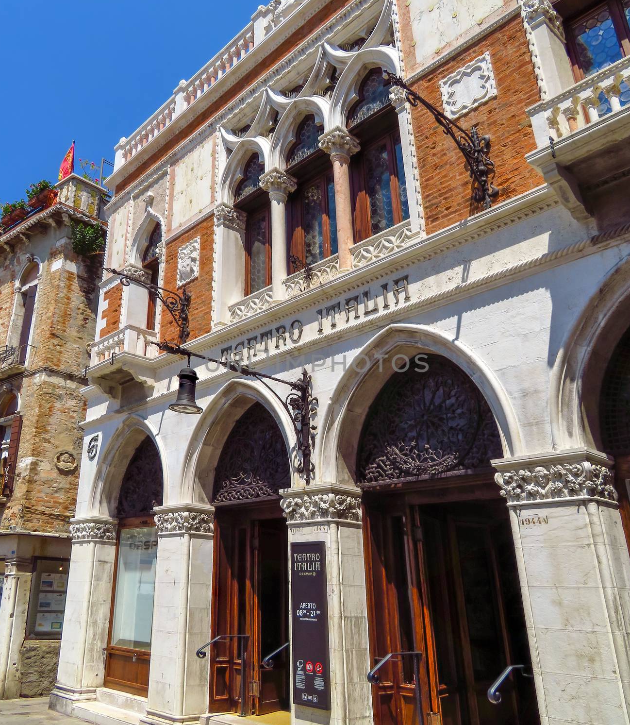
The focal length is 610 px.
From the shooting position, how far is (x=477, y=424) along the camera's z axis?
6718 mm

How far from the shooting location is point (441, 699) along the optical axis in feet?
22.9

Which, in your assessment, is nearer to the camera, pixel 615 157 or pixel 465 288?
pixel 615 157

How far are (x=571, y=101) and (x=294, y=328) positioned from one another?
175 inches

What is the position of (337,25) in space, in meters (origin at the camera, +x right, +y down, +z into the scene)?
(0.36, -5.32, 9.63)

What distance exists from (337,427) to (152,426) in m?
4.37

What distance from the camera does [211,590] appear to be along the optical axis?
368 inches

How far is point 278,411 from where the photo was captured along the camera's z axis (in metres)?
8.53

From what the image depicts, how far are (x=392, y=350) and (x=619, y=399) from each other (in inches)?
103

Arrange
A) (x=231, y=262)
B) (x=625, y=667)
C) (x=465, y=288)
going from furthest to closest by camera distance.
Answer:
(x=231, y=262)
(x=465, y=288)
(x=625, y=667)

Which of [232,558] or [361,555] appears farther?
[232,558]

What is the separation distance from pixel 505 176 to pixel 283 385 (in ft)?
12.9

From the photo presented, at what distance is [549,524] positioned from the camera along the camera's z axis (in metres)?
5.49

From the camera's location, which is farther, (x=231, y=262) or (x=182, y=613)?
(x=231, y=262)

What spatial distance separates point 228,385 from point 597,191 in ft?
18.8

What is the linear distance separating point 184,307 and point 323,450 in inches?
177

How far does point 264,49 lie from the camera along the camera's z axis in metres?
10.9

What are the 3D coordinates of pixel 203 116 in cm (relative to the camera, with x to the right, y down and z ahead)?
(-222, -488, 1212)

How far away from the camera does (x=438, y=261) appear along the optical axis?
726cm

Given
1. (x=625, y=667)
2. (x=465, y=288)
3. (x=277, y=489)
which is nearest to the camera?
(x=625, y=667)

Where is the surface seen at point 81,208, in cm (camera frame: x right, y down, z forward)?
(-647, -426, 1688)

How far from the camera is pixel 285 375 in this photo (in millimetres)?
8625

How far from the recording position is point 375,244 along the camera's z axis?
8.09 meters
